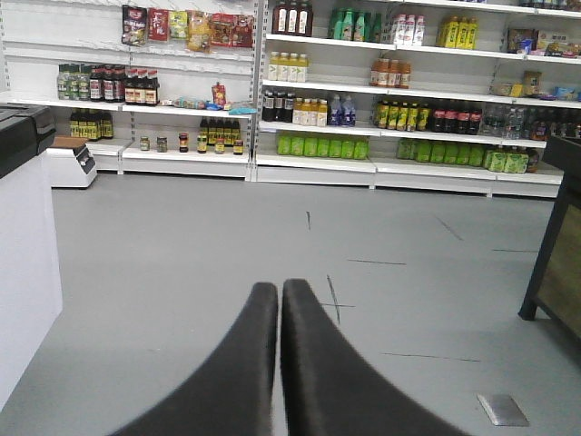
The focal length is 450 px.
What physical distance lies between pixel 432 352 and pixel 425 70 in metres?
2.403

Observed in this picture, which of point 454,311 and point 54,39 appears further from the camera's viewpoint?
point 54,39

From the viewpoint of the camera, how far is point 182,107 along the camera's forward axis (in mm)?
3153

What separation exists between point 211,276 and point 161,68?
196.2cm

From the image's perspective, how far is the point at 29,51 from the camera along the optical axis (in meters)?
3.189

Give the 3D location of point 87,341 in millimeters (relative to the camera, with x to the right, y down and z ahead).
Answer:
(-635, 466, 1487)

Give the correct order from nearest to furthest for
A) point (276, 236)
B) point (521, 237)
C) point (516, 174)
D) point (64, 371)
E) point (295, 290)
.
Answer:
point (295, 290) → point (64, 371) → point (276, 236) → point (521, 237) → point (516, 174)

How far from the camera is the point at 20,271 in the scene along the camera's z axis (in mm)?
864

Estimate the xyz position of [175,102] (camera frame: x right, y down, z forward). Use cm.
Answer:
(-74.5, -68.2, 317.7)

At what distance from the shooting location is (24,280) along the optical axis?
886mm

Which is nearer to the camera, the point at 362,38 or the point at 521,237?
the point at 521,237

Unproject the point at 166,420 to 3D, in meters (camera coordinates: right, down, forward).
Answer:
(-0.018, 0.035, 0.072)

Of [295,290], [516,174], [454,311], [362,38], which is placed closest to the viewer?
[295,290]

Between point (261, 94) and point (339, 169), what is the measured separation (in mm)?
798

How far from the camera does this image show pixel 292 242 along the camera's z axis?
7.577ft

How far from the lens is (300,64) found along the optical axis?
3.052 metres

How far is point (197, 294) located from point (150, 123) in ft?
6.530

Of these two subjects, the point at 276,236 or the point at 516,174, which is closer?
the point at 276,236

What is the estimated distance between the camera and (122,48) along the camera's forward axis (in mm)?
3193

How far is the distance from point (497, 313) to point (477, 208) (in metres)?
1.366

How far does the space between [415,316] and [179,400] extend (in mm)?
1835

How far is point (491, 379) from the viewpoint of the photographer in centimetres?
148.1

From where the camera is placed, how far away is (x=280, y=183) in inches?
127.00
